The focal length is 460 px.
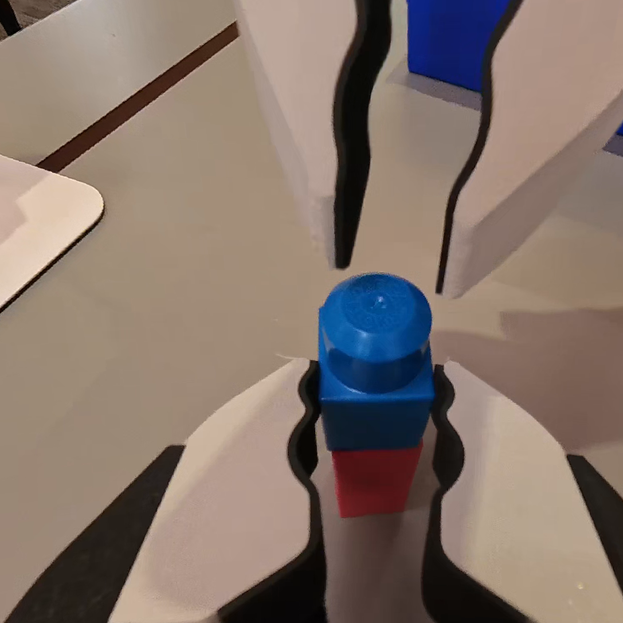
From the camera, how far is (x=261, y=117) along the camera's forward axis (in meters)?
0.43

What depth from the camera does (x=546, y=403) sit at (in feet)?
0.76

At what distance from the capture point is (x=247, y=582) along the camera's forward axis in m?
0.06

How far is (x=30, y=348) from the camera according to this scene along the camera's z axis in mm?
285

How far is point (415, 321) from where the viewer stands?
10.8 cm

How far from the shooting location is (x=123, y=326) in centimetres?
29.0

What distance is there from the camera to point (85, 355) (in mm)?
279

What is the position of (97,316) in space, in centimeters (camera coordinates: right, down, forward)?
(-12.1, 0.9, 29.7)

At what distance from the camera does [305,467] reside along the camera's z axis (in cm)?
9.8

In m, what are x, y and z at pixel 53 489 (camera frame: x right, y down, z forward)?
(-0.120, 0.088, 0.226)

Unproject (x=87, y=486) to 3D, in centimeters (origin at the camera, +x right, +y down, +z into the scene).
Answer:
(-10.5, 8.7, 22.6)

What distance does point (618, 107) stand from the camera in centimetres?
7.2
